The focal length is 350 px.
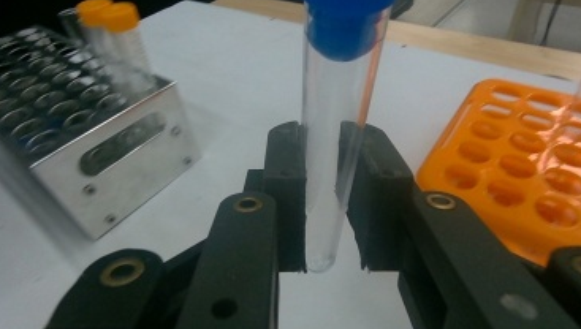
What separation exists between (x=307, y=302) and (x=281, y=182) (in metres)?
0.14

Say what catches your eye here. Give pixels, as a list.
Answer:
- clear blue-capped test tube [336,124]

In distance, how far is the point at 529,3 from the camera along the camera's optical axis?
4.054ft

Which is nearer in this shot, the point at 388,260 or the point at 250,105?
the point at 388,260

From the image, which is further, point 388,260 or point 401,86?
point 401,86

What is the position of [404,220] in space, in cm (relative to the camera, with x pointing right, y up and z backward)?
(2.6, -1.3, -7.9)

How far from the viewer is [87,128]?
21.3 centimetres

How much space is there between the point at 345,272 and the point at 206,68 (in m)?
0.30

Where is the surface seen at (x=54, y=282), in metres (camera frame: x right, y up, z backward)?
(-0.151, -0.076, -0.226)

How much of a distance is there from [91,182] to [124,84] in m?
0.07

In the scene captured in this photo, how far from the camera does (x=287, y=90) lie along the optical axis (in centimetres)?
35.0

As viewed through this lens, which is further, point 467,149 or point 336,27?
point 467,149

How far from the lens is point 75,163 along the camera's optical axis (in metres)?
0.21

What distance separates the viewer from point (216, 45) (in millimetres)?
446

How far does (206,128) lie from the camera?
0.32 metres

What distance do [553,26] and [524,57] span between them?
1215mm

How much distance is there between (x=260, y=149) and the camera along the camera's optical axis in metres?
0.29

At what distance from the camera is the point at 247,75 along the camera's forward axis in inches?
15.07
